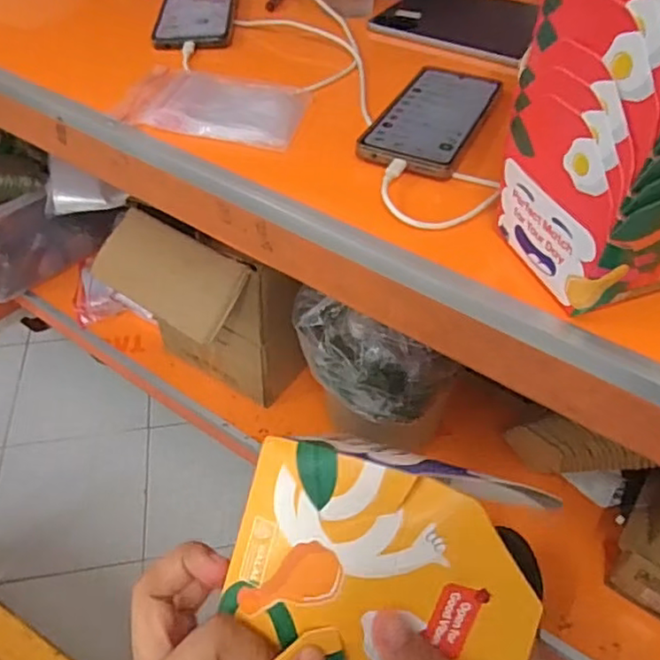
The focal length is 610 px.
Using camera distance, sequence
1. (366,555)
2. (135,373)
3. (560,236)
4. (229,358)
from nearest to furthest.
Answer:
(366,555), (560,236), (229,358), (135,373)

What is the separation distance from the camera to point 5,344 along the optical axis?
1462 mm

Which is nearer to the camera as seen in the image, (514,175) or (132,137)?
(514,175)

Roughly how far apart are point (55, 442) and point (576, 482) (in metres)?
1.041

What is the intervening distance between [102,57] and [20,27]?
13.9 cm

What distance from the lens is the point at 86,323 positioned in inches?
49.86

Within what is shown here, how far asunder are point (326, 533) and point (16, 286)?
4.240ft

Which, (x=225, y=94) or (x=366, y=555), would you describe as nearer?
(x=366, y=555)

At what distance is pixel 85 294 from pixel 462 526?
1.200 m

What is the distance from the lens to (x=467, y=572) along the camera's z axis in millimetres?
219

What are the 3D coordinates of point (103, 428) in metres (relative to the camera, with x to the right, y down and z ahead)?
(-0.489, 0.212, 1.318)

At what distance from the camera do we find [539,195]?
35.0 centimetres

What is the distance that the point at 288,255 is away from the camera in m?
0.461

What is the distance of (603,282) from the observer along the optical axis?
13.15 inches

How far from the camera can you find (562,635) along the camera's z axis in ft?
2.926

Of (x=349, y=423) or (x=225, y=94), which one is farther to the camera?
(x=349, y=423)

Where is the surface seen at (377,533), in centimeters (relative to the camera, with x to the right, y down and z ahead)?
(1.8, 7.5, 22.5)

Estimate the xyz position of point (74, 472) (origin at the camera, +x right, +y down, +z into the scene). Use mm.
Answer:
(-522, 292, 1252)

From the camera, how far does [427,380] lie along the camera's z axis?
2.669ft

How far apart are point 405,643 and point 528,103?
276 millimetres

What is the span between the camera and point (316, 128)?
50.2cm

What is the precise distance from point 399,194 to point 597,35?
194 millimetres

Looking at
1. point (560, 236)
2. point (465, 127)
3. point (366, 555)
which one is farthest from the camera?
point (465, 127)
